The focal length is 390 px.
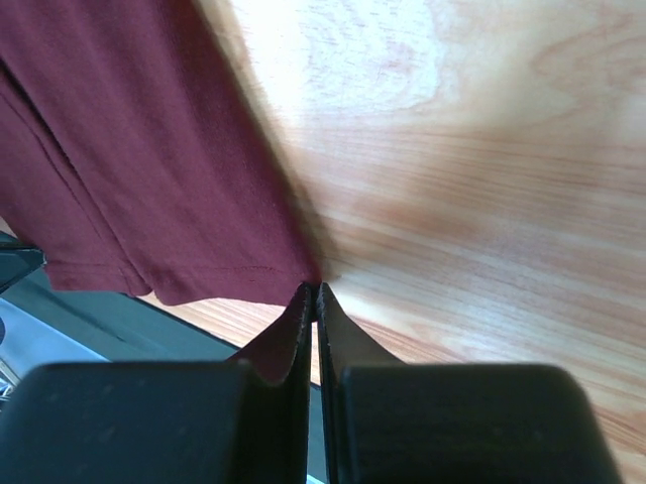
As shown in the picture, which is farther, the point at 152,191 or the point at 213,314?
the point at 213,314

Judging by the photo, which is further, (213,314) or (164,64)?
(213,314)

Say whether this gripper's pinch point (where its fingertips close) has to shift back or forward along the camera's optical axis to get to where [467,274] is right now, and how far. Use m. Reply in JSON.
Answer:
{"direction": "back", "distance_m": 0.025}

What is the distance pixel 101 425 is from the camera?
3.1 centimetres

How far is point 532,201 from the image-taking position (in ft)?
0.331

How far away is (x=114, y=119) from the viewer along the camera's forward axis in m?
0.149

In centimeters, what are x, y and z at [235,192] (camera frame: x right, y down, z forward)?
(-3.0, -1.7, 14.0)

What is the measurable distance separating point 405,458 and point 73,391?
0.091ft

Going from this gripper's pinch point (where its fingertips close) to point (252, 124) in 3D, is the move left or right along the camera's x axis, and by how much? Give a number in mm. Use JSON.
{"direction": "left", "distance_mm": 21}

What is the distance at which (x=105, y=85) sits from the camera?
0.461ft

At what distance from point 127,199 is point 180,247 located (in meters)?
0.032

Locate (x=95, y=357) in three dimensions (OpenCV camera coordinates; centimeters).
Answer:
(-21.8, 11.4, 37.7)

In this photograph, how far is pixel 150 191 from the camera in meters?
0.166

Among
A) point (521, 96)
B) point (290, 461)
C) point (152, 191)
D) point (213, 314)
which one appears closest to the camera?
point (290, 461)

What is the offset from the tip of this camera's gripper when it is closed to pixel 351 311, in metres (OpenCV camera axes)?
(0.015, 0.009, 0.011)

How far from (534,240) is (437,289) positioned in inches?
1.43

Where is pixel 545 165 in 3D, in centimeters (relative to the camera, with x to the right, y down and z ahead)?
(5.5, -1.8, 9.5)

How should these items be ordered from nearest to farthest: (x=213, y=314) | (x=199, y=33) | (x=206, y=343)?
1. (x=199, y=33)
2. (x=213, y=314)
3. (x=206, y=343)

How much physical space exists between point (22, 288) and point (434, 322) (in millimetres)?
384

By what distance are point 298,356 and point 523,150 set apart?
7.3 centimetres

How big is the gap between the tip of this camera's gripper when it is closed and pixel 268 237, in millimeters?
28

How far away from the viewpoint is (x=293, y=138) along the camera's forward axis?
0.125m

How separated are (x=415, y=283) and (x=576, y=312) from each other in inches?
1.90

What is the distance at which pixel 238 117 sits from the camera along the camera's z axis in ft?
0.412

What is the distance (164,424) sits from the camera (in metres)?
0.031

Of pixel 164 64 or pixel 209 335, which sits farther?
pixel 209 335

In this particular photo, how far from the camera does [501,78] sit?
0.088 m
